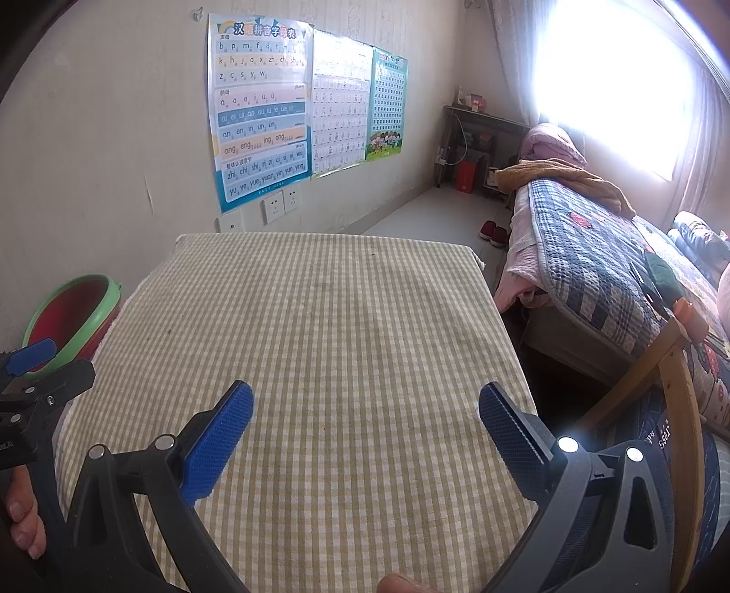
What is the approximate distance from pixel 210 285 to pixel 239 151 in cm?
50.9

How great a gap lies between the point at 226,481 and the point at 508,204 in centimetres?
247.5

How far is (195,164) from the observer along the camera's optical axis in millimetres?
542

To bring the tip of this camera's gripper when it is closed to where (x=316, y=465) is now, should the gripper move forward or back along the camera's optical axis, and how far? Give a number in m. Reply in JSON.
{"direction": "forward", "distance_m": 0.069}

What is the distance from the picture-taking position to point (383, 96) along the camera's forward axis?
3.543 ft

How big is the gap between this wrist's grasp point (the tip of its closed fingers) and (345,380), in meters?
0.140

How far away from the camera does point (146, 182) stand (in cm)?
44.6

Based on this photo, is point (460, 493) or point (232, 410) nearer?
point (232, 410)

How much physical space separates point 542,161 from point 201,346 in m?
1.600

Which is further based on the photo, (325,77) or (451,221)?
(451,221)

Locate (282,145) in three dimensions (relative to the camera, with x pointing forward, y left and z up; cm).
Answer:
(76.2, 26.7, 51.8)

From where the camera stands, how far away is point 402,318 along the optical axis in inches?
13.06

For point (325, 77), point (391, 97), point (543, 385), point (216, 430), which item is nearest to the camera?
point (216, 430)

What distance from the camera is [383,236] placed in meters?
1.463

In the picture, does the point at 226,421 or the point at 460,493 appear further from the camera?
the point at 460,493

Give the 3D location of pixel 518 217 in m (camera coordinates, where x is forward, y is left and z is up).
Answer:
(0.728, -0.464, 0.271)

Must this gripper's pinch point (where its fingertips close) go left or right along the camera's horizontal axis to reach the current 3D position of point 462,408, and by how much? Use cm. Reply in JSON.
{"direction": "right", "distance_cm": 9.1}

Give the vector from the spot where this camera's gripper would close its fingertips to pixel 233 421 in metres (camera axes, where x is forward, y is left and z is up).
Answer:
(-0.038, 0.051, -0.007)

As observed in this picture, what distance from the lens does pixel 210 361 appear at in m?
0.265

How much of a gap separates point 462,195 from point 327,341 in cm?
225.1

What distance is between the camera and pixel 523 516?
0.156m

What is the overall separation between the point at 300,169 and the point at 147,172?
0.556 m

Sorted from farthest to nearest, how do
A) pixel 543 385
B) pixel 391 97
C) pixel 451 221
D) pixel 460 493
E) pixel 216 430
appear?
pixel 451 221 → pixel 391 97 → pixel 543 385 → pixel 460 493 → pixel 216 430

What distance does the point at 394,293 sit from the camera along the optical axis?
36.5cm

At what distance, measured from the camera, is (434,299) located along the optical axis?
0.360 m

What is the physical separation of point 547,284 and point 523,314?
0.116 meters

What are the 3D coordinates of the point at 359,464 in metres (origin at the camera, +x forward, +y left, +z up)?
(0.202, 0.005, -0.127)
